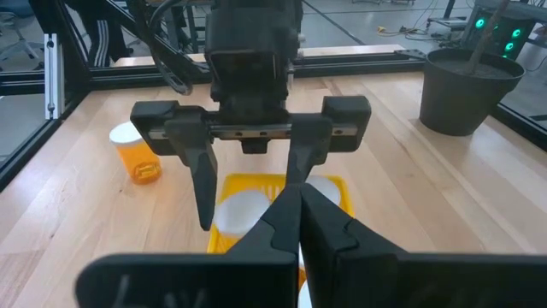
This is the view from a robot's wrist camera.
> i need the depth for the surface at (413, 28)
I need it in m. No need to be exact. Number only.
3.90
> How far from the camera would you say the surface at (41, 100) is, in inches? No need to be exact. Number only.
20
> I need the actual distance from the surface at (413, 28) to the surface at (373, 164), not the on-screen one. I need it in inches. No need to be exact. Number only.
172
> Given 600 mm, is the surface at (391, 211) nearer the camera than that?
Yes.
